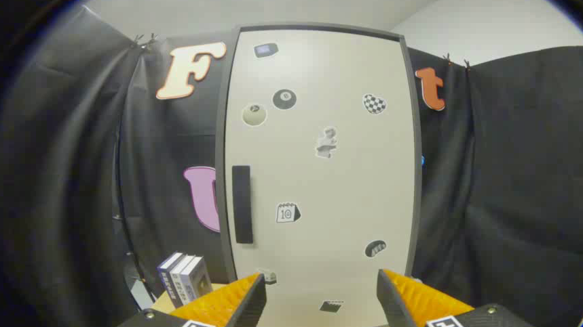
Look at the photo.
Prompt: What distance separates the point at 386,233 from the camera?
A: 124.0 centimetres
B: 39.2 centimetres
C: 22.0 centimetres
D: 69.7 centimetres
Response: B

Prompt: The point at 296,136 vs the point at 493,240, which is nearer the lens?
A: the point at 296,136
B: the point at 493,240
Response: A

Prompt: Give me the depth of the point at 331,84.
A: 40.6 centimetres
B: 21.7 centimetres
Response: A

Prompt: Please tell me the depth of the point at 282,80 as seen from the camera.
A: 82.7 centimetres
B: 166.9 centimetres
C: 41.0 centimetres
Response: C

